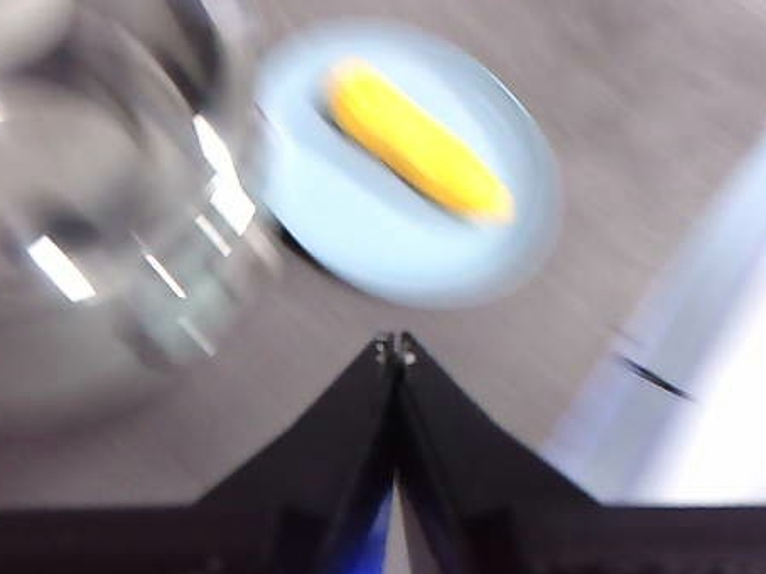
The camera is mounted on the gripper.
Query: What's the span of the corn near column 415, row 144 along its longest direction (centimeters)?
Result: 15
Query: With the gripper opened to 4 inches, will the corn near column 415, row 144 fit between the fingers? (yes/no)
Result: yes
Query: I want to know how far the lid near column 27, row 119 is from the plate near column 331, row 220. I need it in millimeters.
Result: 184
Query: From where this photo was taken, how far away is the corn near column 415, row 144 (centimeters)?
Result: 49
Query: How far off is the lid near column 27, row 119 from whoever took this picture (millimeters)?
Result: 439
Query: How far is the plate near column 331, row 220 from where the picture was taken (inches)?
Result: 19
